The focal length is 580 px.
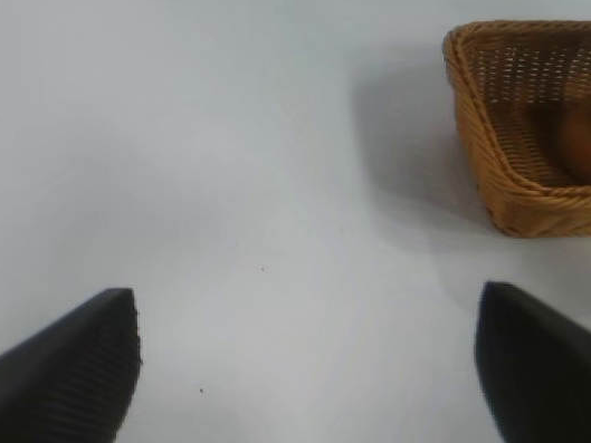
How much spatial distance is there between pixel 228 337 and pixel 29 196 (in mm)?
204

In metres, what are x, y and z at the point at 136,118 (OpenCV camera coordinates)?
(-0.141, -0.092, 0.519)

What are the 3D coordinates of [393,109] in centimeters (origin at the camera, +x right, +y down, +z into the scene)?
(9.2, -10.5, 53.6)

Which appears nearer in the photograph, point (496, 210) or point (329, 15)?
point (496, 210)

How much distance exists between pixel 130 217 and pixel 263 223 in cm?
10.2

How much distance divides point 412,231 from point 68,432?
14.78 inches

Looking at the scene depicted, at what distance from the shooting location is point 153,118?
520 millimetres

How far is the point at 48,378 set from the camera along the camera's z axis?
8.8 centimetres

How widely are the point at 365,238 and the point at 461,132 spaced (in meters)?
0.117

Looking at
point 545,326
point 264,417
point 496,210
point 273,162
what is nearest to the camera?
point 545,326

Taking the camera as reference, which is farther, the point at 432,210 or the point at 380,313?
the point at 432,210

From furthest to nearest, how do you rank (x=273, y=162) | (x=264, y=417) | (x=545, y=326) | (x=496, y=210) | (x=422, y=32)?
(x=422, y=32) → (x=273, y=162) → (x=496, y=210) → (x=264, y=417) → (x=545, y=326)

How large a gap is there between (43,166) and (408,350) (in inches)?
12.80

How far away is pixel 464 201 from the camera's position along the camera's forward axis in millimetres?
467

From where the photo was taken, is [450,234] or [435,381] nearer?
[435,381]

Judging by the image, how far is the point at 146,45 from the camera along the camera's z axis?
587 millimetres

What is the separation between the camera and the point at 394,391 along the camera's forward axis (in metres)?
0.365

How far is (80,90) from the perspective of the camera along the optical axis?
1.775 ft

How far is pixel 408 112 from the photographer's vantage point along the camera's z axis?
21.09 inches

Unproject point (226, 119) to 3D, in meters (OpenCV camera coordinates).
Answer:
(-0.062, -0.092, 0.522)

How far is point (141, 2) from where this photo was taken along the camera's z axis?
0.634 metres

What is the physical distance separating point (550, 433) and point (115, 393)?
7.8 cm

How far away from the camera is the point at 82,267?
42.0cm
